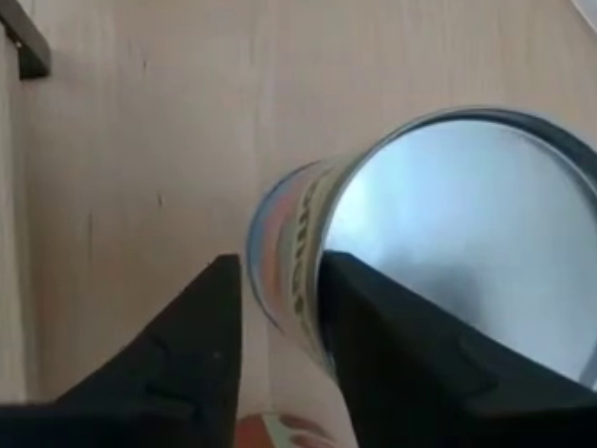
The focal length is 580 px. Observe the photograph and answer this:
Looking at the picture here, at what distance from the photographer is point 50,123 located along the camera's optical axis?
0.610 ft

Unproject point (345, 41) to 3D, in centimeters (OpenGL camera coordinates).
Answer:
(1.7, 6.6, -20.6)

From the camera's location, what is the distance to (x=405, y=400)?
0.240ft

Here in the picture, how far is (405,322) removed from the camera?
0.08 m

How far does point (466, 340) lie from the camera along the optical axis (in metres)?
0.07

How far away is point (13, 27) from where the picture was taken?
0.467 feet

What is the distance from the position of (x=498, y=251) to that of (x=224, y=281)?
55mm

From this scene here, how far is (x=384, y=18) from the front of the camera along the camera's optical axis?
0.685ft

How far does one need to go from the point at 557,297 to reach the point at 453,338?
2.05 inches

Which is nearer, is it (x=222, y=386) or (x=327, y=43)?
(x=222, y=386)

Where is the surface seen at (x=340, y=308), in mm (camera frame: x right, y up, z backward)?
(7, -14, -98)

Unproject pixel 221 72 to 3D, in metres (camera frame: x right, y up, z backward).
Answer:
(-0.027, 0.053, -0.197)

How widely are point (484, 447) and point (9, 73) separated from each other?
0.470 ft

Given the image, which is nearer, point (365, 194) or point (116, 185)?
point (365, 194)

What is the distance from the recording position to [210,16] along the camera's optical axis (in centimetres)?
19.6

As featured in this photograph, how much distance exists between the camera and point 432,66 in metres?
0.21

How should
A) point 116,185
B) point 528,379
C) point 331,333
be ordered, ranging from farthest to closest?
point 116,185 > point 331,333 > point 528,379

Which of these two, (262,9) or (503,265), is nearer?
(503,265)

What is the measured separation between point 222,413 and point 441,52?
0.17 meters

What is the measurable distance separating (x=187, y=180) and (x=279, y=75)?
50 millimetres

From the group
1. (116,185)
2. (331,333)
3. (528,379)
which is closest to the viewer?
(528,379)

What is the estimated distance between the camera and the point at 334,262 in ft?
0.34
